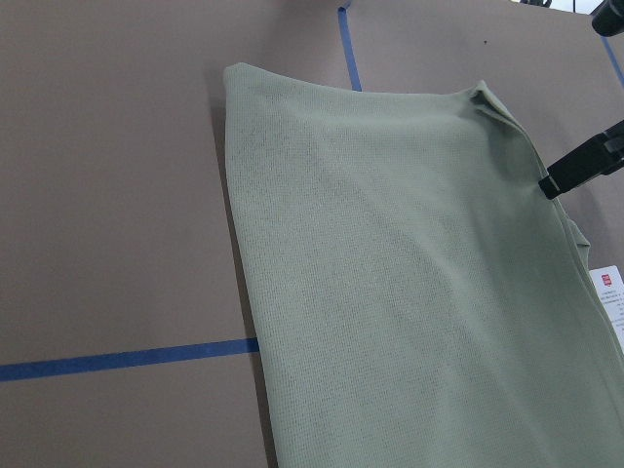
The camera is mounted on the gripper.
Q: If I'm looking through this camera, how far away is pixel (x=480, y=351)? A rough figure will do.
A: About 38 centimetres
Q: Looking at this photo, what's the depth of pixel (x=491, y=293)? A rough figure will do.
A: About 40 centimetres
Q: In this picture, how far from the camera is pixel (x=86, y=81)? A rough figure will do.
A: About 37 centimetres
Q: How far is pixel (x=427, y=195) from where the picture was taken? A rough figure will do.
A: About 43 centimetres
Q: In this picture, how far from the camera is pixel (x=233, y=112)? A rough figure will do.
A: About 40 centimetres
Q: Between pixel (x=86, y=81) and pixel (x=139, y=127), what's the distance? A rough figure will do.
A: About 6 centimetres
